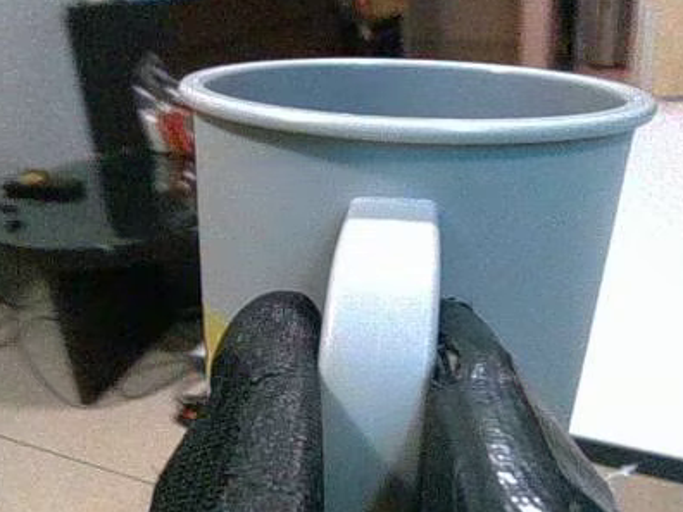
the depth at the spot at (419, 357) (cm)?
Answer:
7.4 centimetres
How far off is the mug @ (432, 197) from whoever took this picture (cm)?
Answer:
10.0 centimetres
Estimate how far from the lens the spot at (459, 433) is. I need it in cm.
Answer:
6.5 centimetres
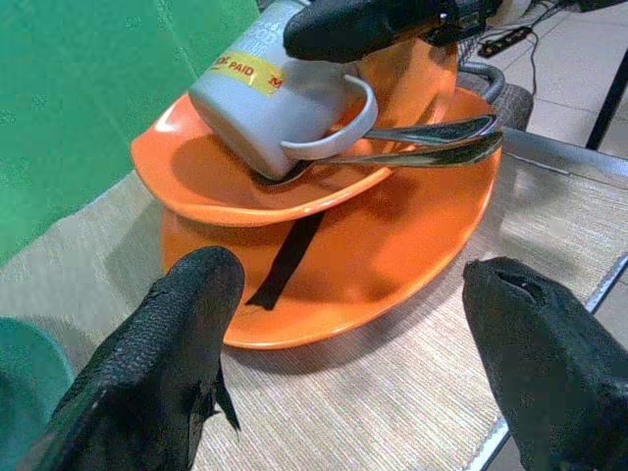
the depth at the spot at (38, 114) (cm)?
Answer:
28.9 centimetres
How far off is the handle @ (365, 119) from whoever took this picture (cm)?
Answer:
20.6 centimetres
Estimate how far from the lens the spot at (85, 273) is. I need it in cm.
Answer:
28.0 centimetres
